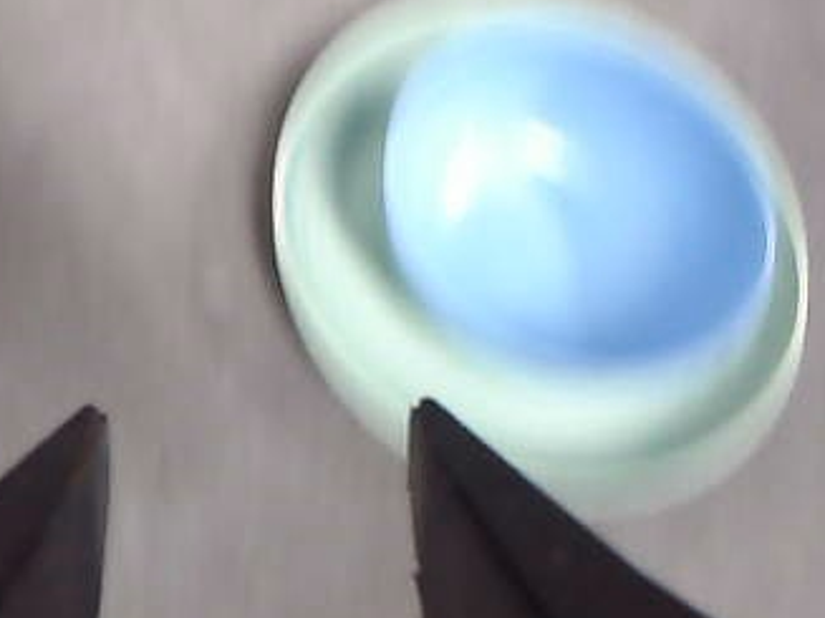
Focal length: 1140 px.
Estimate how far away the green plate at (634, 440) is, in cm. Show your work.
True span ≈ 21.4 cm
Opposite edges: (279, 150), (804, 323)
Apparent span = √((804 - 279)² + (323 - 150)²) = 553 px
Depth = focal length × true span / apparent span = 1140 × 21.4 / 553 = 44.1 cm
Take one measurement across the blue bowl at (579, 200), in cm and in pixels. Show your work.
True span ≈ 13.4 cm
Opposite edges: (384, 190), (765, 190)
Apparent span = 765 - 384 = 381 px
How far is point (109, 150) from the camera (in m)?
0.433
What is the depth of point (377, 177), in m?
0.440
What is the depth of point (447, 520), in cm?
10.1
